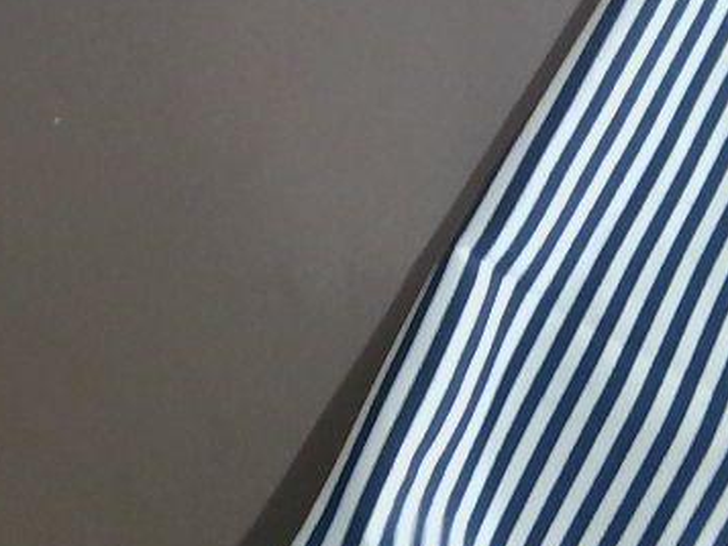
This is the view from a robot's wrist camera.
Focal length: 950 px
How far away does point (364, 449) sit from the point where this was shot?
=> 0.188 m
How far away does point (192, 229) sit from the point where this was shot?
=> 0.190 m
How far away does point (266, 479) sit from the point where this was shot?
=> 0.190 m
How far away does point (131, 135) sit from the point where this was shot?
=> 0.189 m
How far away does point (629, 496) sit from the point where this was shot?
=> 0.197 m
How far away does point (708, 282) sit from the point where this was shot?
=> 0.203 m
